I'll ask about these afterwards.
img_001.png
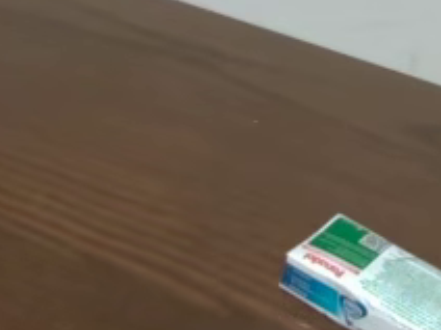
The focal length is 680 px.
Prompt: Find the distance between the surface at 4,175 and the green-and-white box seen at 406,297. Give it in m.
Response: about 0.229 metres

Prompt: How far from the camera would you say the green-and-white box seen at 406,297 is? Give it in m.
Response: about 0.315 metres

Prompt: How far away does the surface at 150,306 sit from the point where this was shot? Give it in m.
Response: about 0.331 metres

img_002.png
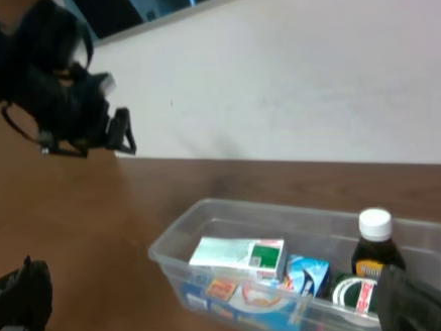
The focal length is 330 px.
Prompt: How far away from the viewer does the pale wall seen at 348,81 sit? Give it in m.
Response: about 0.600 metres

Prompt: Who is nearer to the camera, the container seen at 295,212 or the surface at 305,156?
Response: the container seen at 295,212

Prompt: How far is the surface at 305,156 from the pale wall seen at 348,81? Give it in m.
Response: about 0.189 metres

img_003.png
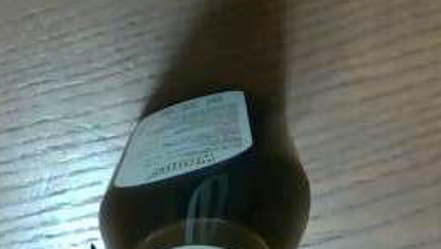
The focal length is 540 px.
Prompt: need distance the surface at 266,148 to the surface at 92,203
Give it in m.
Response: about 0.090 metres

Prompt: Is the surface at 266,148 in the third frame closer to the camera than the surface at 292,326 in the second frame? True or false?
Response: true

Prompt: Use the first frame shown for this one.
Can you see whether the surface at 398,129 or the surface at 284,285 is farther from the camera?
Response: the surface at 398,129

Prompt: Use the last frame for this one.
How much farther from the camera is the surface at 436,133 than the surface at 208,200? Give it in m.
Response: about 0.076 metres

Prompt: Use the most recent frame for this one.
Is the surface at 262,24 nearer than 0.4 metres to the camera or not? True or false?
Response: true

